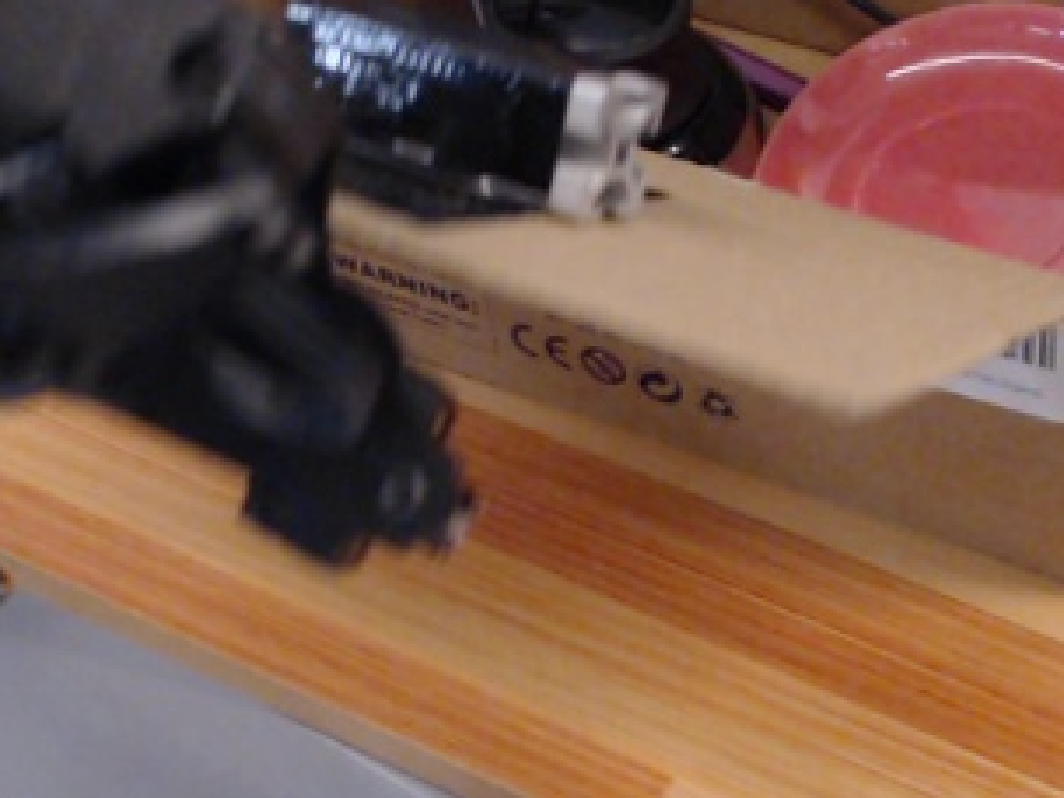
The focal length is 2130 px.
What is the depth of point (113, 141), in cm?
18.8
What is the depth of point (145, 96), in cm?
18.8
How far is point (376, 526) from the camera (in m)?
0.26
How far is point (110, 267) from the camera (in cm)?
18.5
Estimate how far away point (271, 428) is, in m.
0.26
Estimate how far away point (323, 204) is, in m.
0.27
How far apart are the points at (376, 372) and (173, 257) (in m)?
0.07
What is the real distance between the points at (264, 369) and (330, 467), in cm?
1.5
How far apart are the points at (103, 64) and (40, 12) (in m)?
0.008
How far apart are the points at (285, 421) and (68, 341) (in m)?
0.07
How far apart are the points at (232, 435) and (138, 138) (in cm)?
8.2
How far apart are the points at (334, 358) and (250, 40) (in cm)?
5.0
